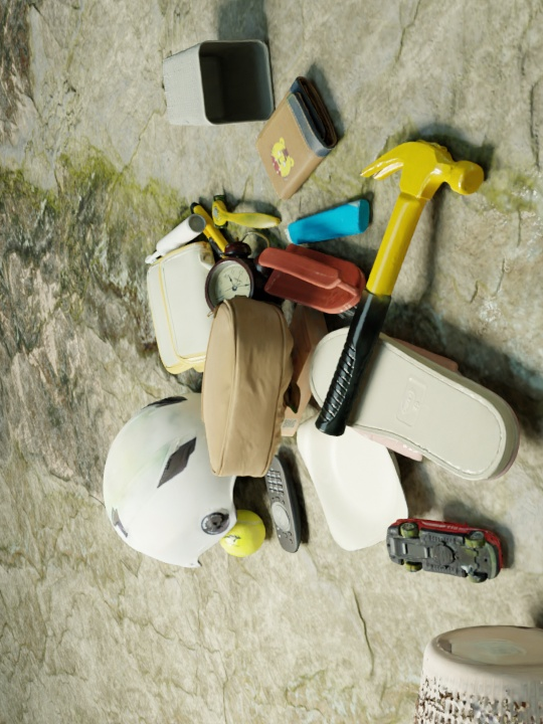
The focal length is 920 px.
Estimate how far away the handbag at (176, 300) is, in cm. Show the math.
Edge pixels: (181, 246), (181, 373)
Physical size parallel to the image plane ≈ 16.9 cm
Size in pixels = 373 - 246 = 127 px
Depth = focal length × physical size / size in pixels = 920 × 16.9 / 127 = 122.4 cm
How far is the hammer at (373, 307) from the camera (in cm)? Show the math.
Edge pixels: (472, 161), (321, 432)
Physical size parallel to the image plane ≈ 30.0 cm
Size in pixels = √((472 - 321)² + (432 - 161)²) = 310 px
Depth = focal length × physical size / size in pixels = 920 × 30.0 / 310 = 89.0 cm
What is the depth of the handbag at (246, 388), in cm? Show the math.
Edge pixels: (256, 300), (232, 476)
Physical size parallel to the image plane ≈ 20.2 cm
Size in pixels = √((256 - 232)² + (476 - 300)²) = 178 px
Depth = focal length × physical size / size in pixels = 920 × 20.2 / 178 = 104.4 cm
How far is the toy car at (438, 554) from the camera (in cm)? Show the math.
Edge pixels: (386, 538), (504, 559)
Physical size parallel to the image plane ≈ 12.1 cm
Size in pixels = √((504 - 386)² + (559 - 538)²) = 120 px
Depth = focal length × physical size / size in pixels = 920 × 12.1 / 120 = 92.8 cm
